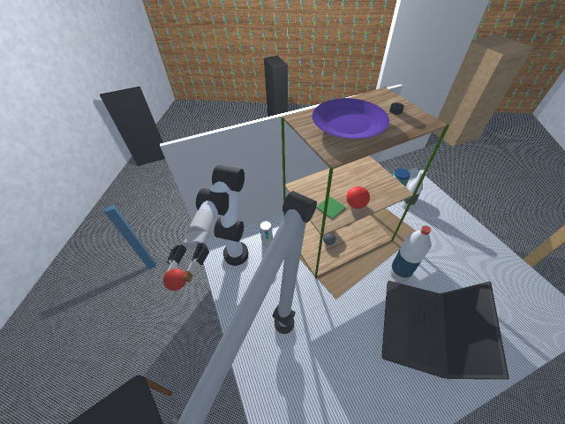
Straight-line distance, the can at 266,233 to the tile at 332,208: 33.1 centimetres.
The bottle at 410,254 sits 101.5 centimetres from the camera.
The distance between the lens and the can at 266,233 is 120.2 centimetres.
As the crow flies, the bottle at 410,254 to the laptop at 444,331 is 30.4 centimetres.
